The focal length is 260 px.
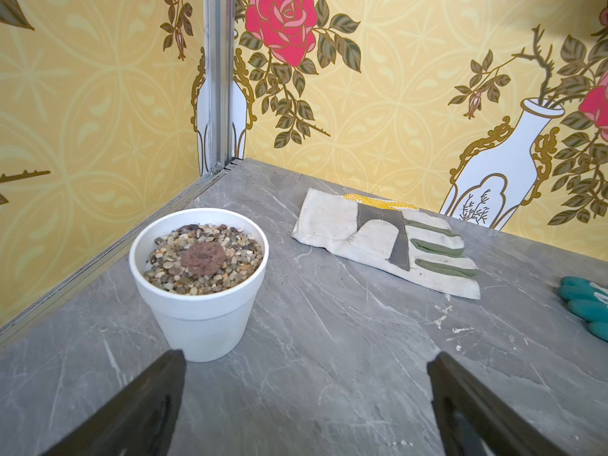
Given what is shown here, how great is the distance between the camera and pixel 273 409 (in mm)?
193

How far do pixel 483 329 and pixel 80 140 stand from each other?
1.575 ft

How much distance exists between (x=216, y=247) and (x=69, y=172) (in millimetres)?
203

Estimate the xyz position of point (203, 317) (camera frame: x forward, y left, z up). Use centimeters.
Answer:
(16.0, 6.3, -5.2)

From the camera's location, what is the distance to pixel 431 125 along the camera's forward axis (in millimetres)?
451

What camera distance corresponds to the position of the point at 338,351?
0.239 metres

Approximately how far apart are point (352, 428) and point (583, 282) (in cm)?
40.4

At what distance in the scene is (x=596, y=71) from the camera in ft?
1.232

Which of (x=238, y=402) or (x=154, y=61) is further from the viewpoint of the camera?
(x=154, y=61)

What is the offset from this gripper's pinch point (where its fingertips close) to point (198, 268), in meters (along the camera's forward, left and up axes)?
(0.083, 0.073, 0.021)

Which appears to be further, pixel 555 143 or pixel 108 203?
pixel 555 143

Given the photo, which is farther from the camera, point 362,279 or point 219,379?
point 362,279

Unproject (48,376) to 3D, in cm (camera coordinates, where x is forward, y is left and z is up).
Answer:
(18.3, 18.3, -9.9)

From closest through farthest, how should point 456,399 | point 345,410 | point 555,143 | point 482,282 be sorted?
point 456,399, point 345,410, point 482,282, point 555,143

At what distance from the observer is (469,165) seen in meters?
0.472

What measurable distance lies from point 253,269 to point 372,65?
1.313ft

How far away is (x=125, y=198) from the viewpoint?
34.5 cm

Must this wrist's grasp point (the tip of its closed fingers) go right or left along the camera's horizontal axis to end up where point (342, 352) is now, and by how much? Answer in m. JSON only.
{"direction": "right", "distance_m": 0.036}

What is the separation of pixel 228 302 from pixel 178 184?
0.360 metres

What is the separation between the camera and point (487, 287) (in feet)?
1.147

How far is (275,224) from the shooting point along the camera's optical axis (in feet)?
1.220

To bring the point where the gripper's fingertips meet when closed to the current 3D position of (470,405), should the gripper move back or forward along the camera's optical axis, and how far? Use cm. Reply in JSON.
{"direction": "back", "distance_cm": 2.3}

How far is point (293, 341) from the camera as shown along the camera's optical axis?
0.239 m

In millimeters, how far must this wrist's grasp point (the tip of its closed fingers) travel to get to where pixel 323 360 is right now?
148

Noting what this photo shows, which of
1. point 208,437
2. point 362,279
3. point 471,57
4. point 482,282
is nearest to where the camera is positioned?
point 208,437

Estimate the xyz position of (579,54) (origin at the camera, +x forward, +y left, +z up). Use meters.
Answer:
(0.370, -0.404, 0.238)

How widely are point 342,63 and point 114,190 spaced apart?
395mm
